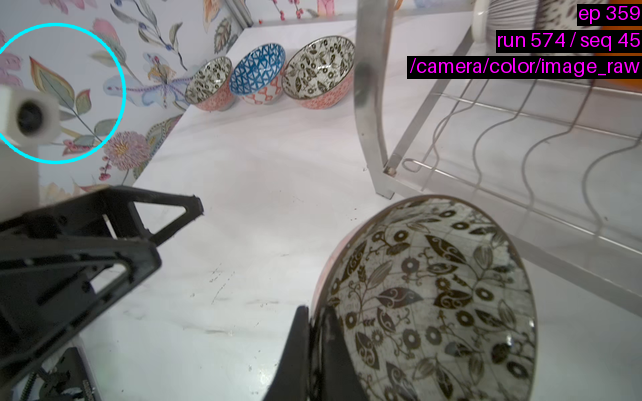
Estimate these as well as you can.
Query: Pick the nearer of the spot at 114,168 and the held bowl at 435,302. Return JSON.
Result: {"result": "held bowl at 435,302"}
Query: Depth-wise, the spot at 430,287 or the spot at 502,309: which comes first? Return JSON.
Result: {"result": "spot at 502,309"}
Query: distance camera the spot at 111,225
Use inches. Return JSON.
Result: {"result_in": 7.9}
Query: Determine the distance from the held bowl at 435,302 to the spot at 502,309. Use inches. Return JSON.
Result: {"result_in": 1.3}
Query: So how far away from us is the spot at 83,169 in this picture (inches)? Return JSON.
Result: {"result_in": 19.1}
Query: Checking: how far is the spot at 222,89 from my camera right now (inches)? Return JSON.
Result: {"result_in": 16.8}
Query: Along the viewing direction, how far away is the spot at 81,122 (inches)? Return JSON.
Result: {"result_in": 18.2}
